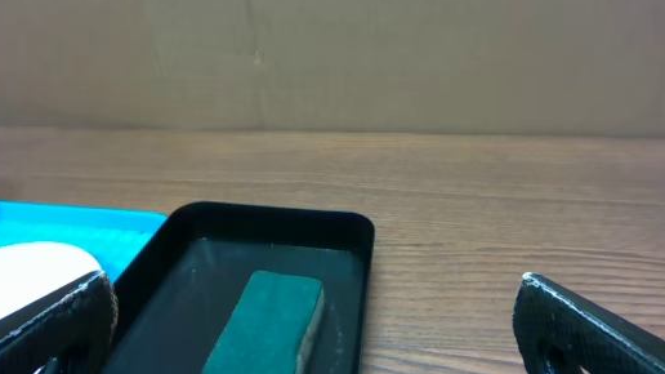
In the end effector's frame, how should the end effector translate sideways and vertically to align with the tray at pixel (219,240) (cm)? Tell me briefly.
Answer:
Move the gripper 9.1 cm left and 18.3 cm down.
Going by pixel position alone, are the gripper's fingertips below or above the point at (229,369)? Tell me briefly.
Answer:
The gripper's fingertips appear above the point at (229,369) in the photo.
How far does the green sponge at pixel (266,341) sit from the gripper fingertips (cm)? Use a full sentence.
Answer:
Measured from the fingertips, the green sponge at pixel (266,341) is 19.8 cm away.
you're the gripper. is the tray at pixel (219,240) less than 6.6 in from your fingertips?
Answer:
No.
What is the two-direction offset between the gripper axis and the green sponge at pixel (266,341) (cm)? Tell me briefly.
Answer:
Go 3.0 cm left and 15.6 cm down.
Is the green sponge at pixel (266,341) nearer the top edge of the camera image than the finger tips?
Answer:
No.
